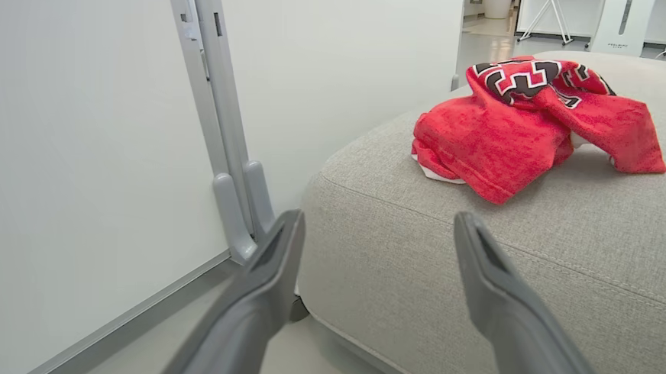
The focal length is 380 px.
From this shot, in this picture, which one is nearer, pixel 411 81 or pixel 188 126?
pixel 188 126

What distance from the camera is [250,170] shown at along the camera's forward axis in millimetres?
703

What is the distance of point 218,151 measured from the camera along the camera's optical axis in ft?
2.152

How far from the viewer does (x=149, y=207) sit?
0.587 metres

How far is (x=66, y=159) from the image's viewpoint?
0.489 meters

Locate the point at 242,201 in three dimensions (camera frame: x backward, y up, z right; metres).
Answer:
(-0.715, -0.027, -0.165)

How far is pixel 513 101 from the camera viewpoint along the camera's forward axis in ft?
1.137

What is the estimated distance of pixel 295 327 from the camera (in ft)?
2.076

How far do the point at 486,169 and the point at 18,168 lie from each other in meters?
0.515

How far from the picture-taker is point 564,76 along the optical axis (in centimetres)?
34.0

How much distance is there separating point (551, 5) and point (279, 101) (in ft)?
11.421

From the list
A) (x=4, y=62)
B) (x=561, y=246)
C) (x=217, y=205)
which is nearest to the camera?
(x=561, y=246)

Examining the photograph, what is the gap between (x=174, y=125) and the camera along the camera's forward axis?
1.922 ft

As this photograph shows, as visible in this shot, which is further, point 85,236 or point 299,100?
point 299,100

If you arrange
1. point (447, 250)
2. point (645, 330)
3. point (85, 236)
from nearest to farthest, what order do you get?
point (645, 330), point (447, 250), point (85, 236)

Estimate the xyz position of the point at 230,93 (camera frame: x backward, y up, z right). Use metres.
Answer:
(-0.644, 0.153, -0.167)

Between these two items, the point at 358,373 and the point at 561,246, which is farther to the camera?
the point at 358,373

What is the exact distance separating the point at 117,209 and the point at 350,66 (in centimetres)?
54.8

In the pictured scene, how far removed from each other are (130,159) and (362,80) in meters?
0.539

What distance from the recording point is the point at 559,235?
1.006ft

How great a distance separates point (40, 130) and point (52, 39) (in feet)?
0.345

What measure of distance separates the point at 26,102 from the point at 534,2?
152.97 inches

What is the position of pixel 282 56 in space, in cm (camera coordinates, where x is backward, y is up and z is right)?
(-70.3, 23.5, -8.9)
